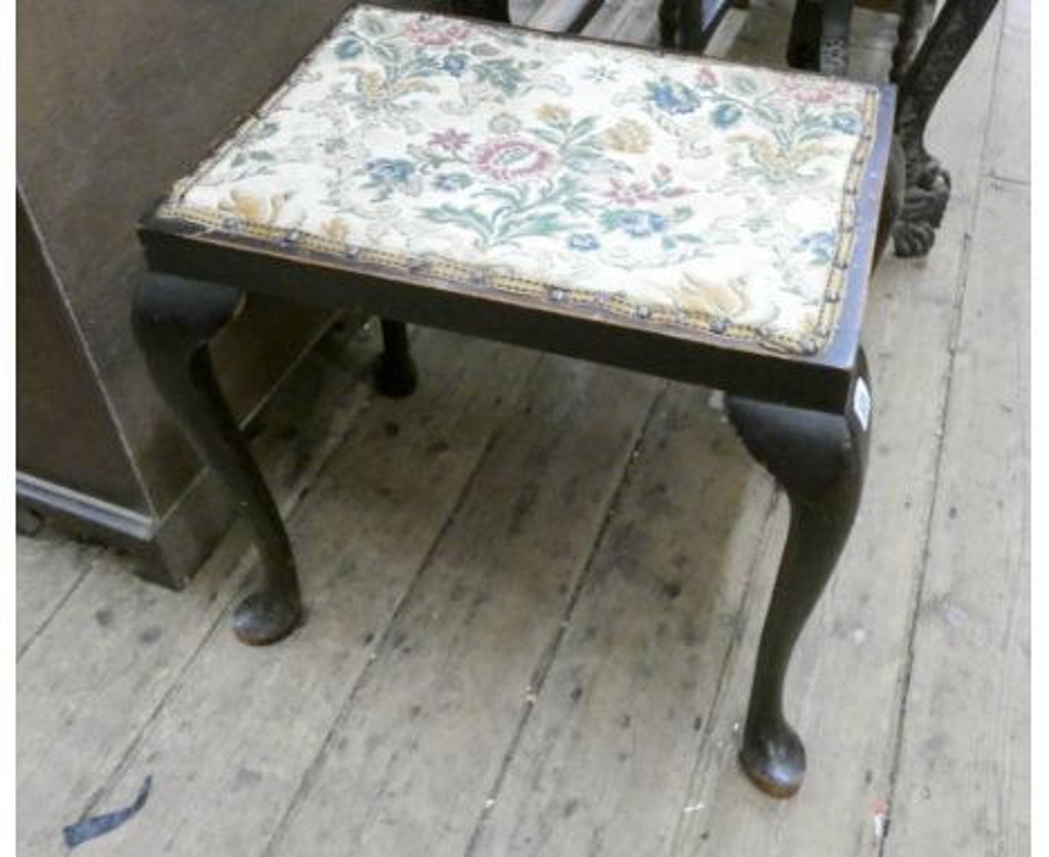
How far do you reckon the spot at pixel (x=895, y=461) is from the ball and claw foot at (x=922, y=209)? 32 cm
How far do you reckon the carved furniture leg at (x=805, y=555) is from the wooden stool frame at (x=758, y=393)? 13 cm
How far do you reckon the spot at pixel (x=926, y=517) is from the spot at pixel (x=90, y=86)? 81 cm
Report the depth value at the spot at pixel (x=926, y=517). 164 cm
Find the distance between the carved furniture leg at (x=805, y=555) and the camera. 127 cm
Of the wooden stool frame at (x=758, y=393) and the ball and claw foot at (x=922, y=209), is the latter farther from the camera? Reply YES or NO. YES
